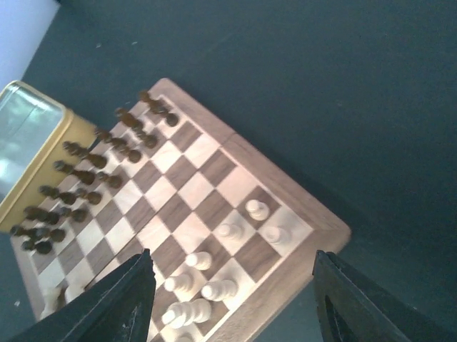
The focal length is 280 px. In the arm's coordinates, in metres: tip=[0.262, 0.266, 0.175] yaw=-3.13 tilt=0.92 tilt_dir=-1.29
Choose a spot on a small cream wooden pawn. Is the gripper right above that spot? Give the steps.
Small cream wooden pawn: at (180, 315)
Going straight down, the gripper lands at: (294, 284)
Offset right in the image: about -0.072 m
Offset up in the image: about -0.020 m
Image right, in the arm's axes = (cos(yaw), sin(yaw)) = (cos(-3.13), sin(-3.13)) = (-1.000, -0.012)
Image up, in the arm's axes = (-sin(yaw), cos(yaw)) = (0.012, -1.000)
Move = offset right * image right + offset up * image up = -0.072 * (-1.000, -0.012) + (-0.020) * (0.012, -1.000) = (0.072, 0.021) m
New position = tip + move = (0.262, 0.266) + (0.072, 0.021) = (0.334, 0.287) m
Distance to move = sqrt(0.072^2 + 0.021^2) = 0.075 m
Lined up (within 0.02 m)? 0.075 >= 0.02, so no
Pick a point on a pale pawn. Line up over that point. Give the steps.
Pale pawn: at (216, 291)
Going straight down, the gripper lands at: (294, 284)
Offset right in the image: about -0.051 m
Offset up in the image: about -0.005 m
Image right, in the arm's axes = (cos(yaw), sin(yaw)) = (cos(-3.13), sin(-3.13)) = (-1.000, -0.012)
Image up, in the arm's axes = (-sin(yaw), cos(yaw)) = (0.012, -1.000)
Move = offset right * image right + offset up * image up = -0.051 * (-1.000, -0.012) + (-0.005) * (0.012, -1.000) = (0.051, 0.006) m
New position = tip + move = (0.262, 0.266) + (0.051, 0.006) = (0.313, 0.272) m
Distance to move = sqrt(0.051^2 + 0.006^2) = 0.051 m
Lined up already (within 0.02 m)? 0.051 >= 0.02, so no
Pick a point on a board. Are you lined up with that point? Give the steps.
Board: at (191, 184)
Going straight down, the gripper lands at: (294, 284)
Offset right in the image: about -0.093 m
Offset up in the image: about 0.096 m
Image right, in the arm's axes = (cos(yaw), sin(yaw)) = (cos(-3.13), sin(-3.13)) = (-1.000, -0.012)
Image up, in the arm's axes = (-sin(yaw), cos(yaw)) = (0.012, -1.000)
Move = offset right * image right + offset up * image up = -0.093 * (-1.000, -0.012) + 0.096 * (0.012, -1.000) = (0.094, -0.095) m
New position = tip + move = (0.262, 0.266) + (0.094, -0.095) = (0.356, 0.171) m
Distance to move = sqrt(0.094^2 + (-0.095)^2) = 0.134 m
Lined up (within 0.02 m)? 0.134 >= 0.02, so no
